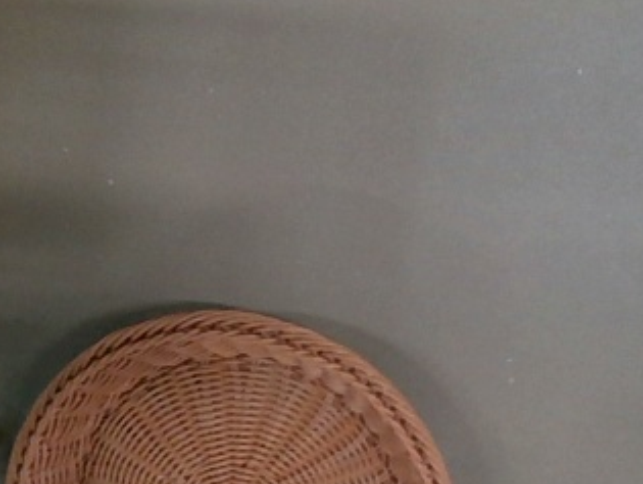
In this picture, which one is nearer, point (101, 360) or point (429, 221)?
point (101, 360)

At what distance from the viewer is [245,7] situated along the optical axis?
50.4 cm

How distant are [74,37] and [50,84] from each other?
0.03 m

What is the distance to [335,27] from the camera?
502 mm

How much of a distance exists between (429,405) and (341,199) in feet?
0.49

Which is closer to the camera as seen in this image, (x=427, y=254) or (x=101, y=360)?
(x=101, y=360)

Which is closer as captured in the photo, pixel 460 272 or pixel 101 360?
pixel 101 360

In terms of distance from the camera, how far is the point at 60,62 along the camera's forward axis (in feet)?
1.69

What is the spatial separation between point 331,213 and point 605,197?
0.17m

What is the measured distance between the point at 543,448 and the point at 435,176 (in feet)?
0.64

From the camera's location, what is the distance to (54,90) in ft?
1.70

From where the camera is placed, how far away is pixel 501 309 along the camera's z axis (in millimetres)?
512

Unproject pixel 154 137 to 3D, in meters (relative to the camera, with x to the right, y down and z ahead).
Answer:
(-0.108, -0.066, 0.516)

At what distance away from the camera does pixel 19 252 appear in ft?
1.74

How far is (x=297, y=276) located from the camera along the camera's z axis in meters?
0.52

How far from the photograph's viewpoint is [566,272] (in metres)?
0.51

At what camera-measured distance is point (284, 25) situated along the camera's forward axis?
50.4 cm

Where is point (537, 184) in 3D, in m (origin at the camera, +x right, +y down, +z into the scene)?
(0.135, -0.035, 0.502)

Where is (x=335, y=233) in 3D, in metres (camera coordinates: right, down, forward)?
(0.009, -0.004, 0.514)

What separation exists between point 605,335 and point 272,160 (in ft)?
0.79

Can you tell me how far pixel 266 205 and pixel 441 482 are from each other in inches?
8.10
